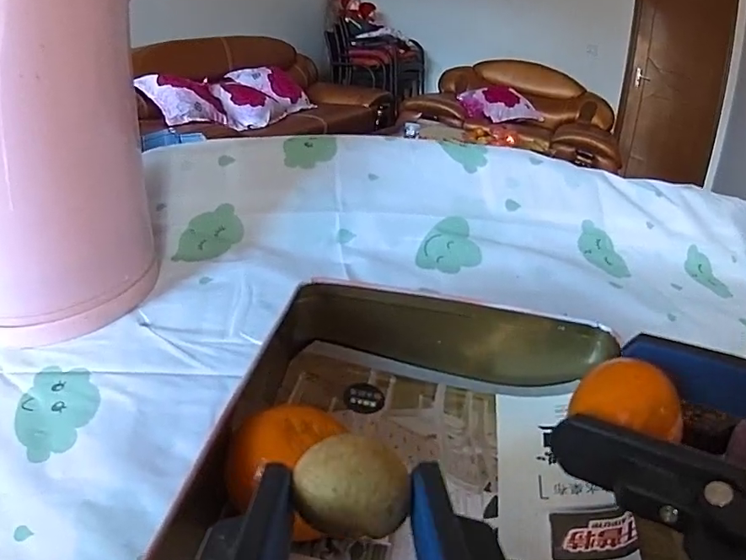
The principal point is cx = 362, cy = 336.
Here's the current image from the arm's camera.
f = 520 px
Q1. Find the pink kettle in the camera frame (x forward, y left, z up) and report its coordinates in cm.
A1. (17.2, 16.2, 15.9)

